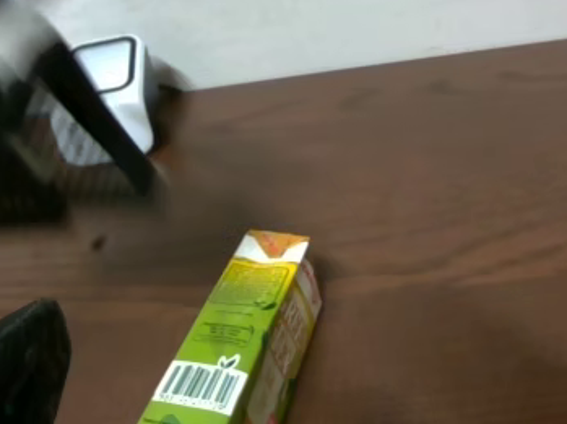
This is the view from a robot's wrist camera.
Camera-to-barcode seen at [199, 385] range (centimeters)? 21.8
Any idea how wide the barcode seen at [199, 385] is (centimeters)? 1.7
